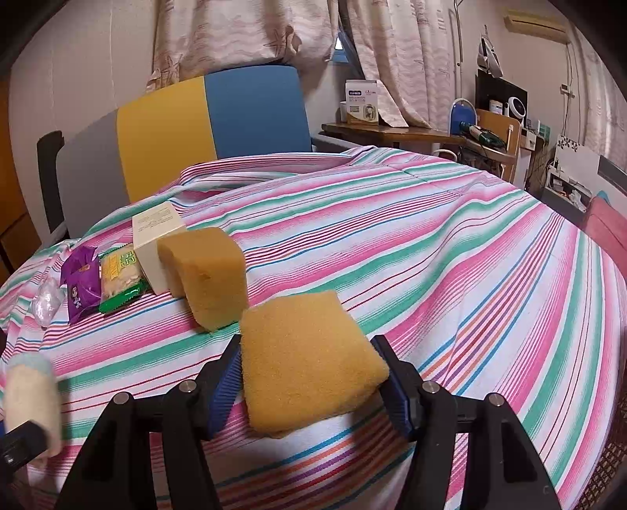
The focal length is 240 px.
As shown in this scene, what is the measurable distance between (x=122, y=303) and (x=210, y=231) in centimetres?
11.0

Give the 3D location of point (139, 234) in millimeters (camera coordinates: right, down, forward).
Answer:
(-150, -35, 174)

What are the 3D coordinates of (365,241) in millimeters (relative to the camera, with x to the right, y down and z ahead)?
(55, -31, 225)

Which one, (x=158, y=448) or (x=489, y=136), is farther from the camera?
(x=489, y=136)

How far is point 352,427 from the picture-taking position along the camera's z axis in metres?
0.097

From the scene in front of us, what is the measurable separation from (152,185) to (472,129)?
1.816 metres

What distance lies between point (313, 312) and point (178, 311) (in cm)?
12.2

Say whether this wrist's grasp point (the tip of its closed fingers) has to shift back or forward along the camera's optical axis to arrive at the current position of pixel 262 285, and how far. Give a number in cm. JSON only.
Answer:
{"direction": "forward", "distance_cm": 5.9}

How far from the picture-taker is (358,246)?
22.0 cm

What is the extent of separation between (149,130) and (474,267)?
1.001 meters

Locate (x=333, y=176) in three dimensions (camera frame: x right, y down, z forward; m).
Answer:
(0.044, -0.167, 0.385)

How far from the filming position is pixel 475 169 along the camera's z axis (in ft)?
1.462

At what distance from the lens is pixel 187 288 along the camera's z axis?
131 millimetres

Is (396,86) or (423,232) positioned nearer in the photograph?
(423,232)

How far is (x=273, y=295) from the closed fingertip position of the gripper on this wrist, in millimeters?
60

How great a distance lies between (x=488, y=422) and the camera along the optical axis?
0.161 feet

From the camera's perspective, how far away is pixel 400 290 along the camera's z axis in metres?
0.171

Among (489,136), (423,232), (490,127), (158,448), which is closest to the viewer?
(158,448)

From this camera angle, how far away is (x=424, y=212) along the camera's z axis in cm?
27.1

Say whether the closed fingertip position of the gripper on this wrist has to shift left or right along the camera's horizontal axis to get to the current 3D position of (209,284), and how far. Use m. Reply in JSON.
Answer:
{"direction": "left", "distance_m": 0.059}

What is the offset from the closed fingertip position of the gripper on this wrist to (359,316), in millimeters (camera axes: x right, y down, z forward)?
(33, -8, 27)

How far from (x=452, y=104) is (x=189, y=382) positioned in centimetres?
190.4

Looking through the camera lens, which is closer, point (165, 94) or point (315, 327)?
point (315, 327)

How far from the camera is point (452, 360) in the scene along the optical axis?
0.372ft

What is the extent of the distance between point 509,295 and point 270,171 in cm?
43.0

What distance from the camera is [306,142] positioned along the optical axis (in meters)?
0.846

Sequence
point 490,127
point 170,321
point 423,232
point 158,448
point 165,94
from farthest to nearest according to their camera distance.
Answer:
point 490,127, point 165,94, point 423,232, point 170,321, point 158,448
